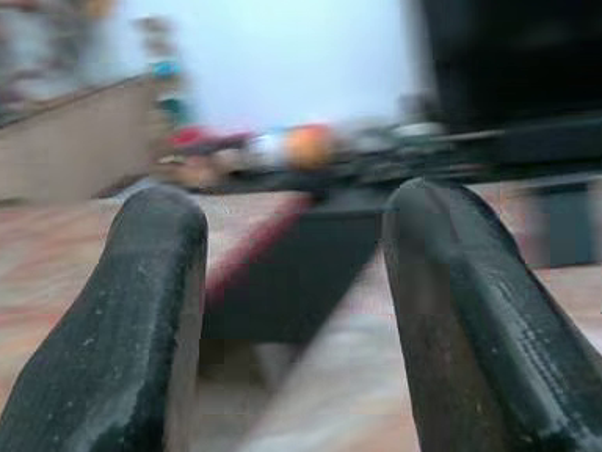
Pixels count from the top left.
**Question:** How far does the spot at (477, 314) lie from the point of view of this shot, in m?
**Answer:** 0.07 metres

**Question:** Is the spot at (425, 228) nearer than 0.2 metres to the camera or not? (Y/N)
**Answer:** Y

